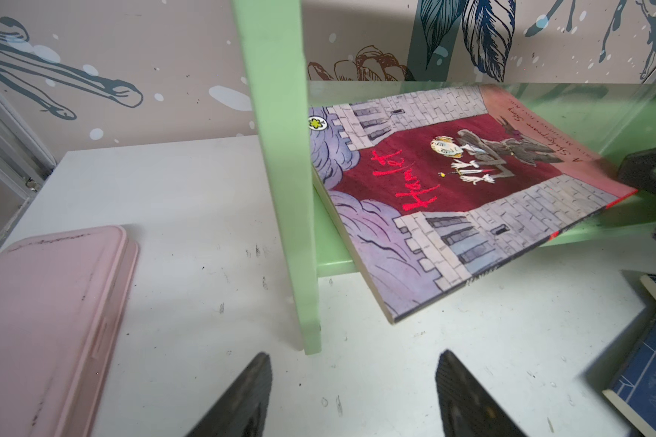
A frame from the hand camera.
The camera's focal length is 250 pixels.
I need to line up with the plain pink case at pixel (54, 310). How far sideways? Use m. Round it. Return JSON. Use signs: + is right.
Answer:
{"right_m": -0.22}
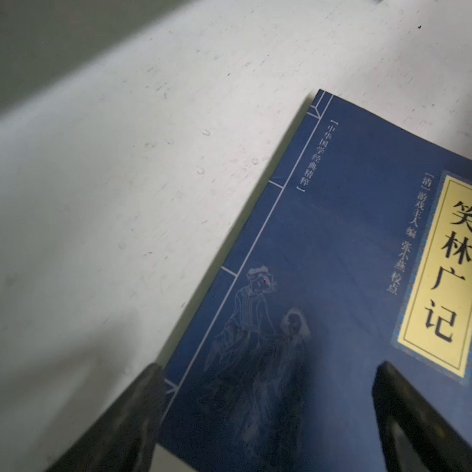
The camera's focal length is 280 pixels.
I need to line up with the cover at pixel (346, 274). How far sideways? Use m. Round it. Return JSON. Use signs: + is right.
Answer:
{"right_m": 0.04}
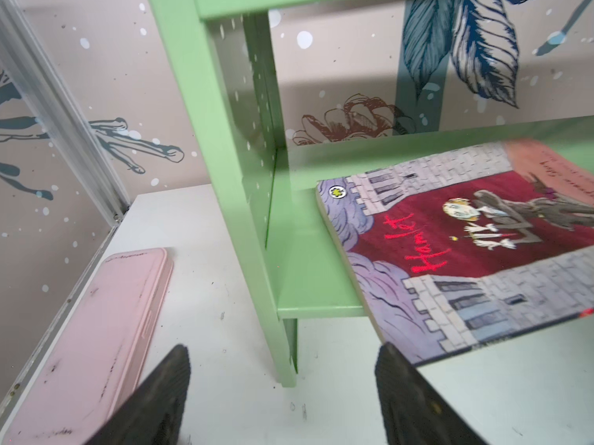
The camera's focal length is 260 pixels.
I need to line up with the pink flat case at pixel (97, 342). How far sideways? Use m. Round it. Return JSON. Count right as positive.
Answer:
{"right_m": -0.18}
